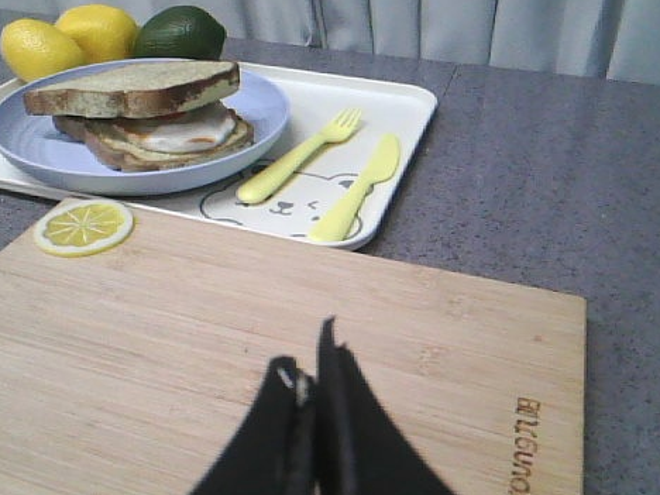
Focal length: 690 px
distance from camera to the spot at (423, 145):
554 millimetres
depth of the spot at (595, 206):
483 millimetres
the spot at (475, 19) or the spot at (509, 216) in front:
the spot at (509, 216)
the spot at (601, 316) camera distance:
392 millimetres
the spot at (405, 484) range from camera:
77 millimetres
the spot at (461, 168) ↔ the spot at (423, 145) distance:
44 millimetres
